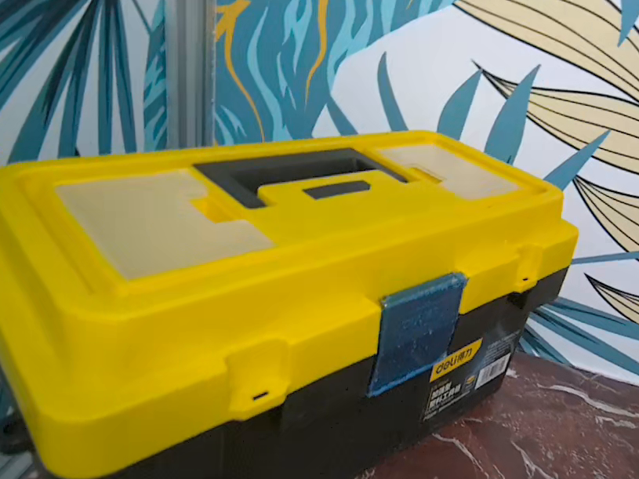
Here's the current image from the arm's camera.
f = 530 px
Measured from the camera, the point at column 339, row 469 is thirteen inches away.
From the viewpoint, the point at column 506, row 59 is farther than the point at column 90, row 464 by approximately eleven inches.
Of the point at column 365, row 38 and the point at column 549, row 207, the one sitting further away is the point at column 365, row 38.
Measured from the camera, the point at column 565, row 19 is seventeen inches away.
